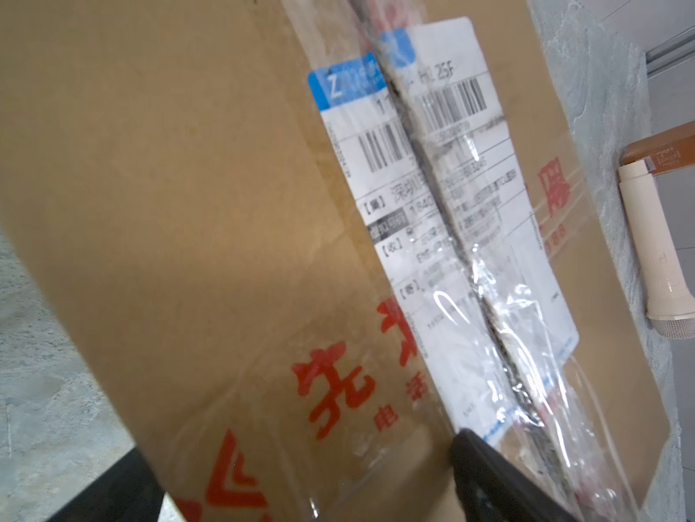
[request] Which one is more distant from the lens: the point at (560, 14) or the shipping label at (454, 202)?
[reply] The more distant is the point at (560, 14).
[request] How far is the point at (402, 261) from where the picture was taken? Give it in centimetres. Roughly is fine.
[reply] Roughly 10 cm.
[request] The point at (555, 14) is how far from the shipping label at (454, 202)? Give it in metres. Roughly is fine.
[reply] About 0.49 m, straight-line.
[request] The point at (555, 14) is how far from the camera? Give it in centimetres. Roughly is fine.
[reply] The depth is 44 cm.
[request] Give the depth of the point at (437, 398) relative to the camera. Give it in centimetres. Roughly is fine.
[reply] Approximately 10 cm.
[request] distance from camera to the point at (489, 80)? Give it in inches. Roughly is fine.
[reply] 5 in or so.
